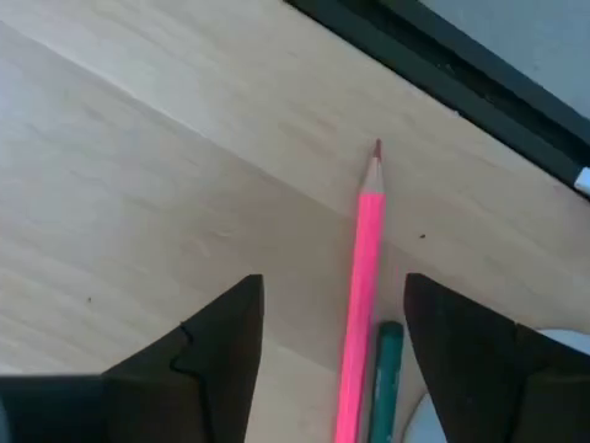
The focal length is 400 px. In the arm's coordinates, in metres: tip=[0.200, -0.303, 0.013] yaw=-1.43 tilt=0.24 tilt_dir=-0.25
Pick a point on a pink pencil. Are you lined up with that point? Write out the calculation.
Pink pencil: at (366, 295)
Spot straight below the gripper: (326, 277)
Offset right in the picture ≈ 0.013 m
Offset up in the picture ≈ -0.006 m
Picture right, in the arm's axes = (cos(yaw), sin(yaw)) = (cos(-1.43), sin(-1.43)) = (0.140, -0.990)
Picture up, in the arm's axes = (-sin(yaw), cos(yaw)) = (0.990, 0.140)
Move = offset right · picture right + offset up · picture up = 0.013 · (0.140, -0.990) + (-0.006) · (0.990, 0.140) = (-0.004, -0.014) m
Goal = tip + move = (0.200, -0.303) + (-0.004, -0.014) = (0.196, -0.317) m
Distance to move = √((-0.004)² + (-0.014)²) = 0.015 m
Lined up (within 0.02 m)? 0.015 < 0.02, so yes
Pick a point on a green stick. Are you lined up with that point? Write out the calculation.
Green stick: at (384, 375)
Spot straight below the gripper: (326, 277)
Offset right in the picture ≈ 0.019 m
Offset up in the picture ≈ -0.034 m
Picture right, in the arm's axes = (cos(yaw), sin(yaw)) = (cos(-1.43), sin(-1.43)) = (0.140, -0.990)
Picture up, in the arm's axes = (-sin(yaw), cos(yaw)) = (0.990, 0.140)
Move = offset right · picture right + offset up · picture up = 0.019 · (0.140, -0.990) + (-0.034) · (0.990, 0.140) = (-0.031, -0.024) m
Goal = tip + move = (0.200, -0.303) + (-0.031, -0.024) = (0.169, -0.327) m
Distance to move = √((-0.031)² + (-0.024)²) = 0.039 m
Lined up (within 0.02 m)? 0.039 ≥ 0.02, so no
